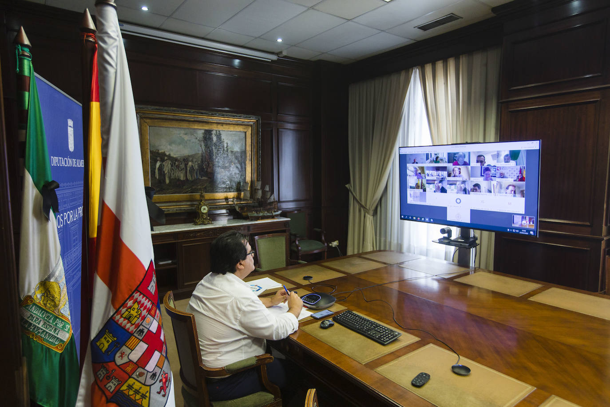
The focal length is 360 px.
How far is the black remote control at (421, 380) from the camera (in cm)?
118.8
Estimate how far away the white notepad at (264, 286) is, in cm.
224.0
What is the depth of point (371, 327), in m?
1.573
